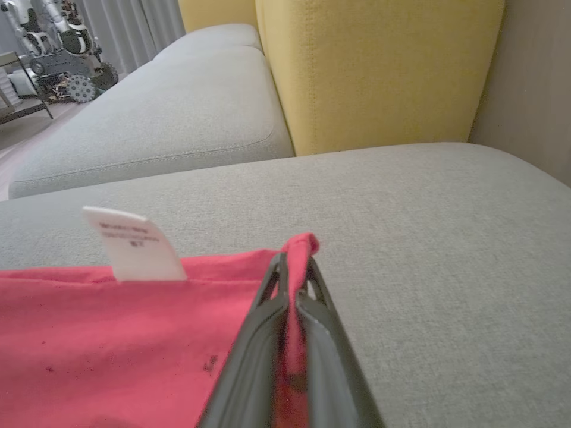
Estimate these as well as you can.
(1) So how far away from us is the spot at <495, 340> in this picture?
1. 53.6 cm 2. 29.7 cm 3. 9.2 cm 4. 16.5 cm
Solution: 4
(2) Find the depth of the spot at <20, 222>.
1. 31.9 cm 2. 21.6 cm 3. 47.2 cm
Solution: 1
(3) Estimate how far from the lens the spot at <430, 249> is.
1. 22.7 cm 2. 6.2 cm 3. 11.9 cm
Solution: 1
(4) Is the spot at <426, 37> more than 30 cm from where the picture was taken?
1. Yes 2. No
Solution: 1
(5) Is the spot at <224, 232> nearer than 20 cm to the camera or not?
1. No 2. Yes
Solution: 1
